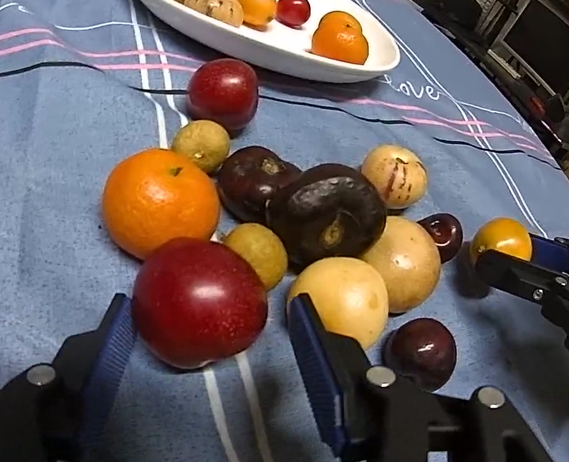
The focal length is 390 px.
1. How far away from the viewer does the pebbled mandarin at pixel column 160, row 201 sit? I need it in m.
0.124 meters
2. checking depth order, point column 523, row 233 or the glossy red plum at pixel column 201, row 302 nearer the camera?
the glossy red plum at pixel column 201, row 302
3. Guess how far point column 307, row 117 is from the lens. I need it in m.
0.244 meters
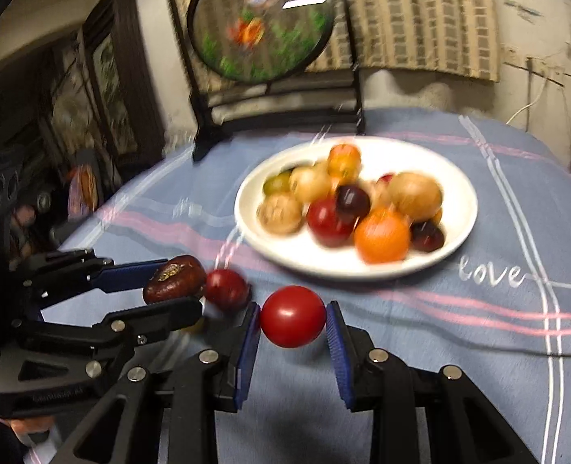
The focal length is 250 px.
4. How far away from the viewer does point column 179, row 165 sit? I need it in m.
0.504 meters
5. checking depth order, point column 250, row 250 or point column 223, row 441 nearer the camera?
point column 223, row 441
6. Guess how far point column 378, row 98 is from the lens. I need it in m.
0.904 meters
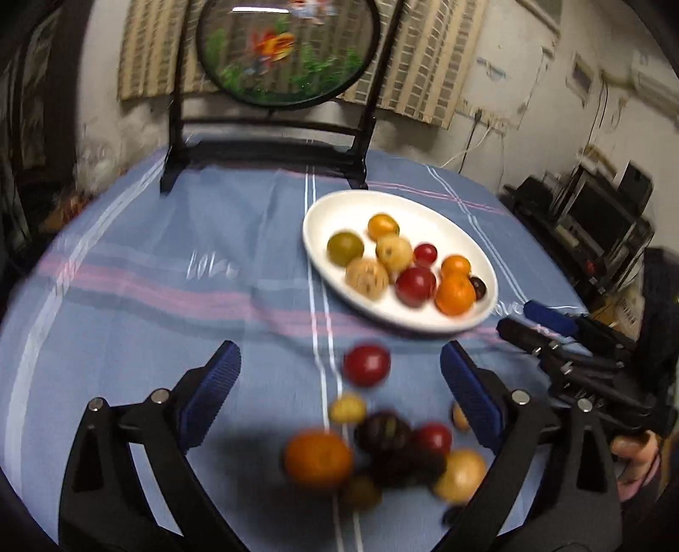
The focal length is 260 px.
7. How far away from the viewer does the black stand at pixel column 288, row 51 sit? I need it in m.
0.300 meters
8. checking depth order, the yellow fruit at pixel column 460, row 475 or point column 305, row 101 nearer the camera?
the yellow fruit at pixel column 460, row 475
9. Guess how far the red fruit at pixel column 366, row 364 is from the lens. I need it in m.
0.182 meters
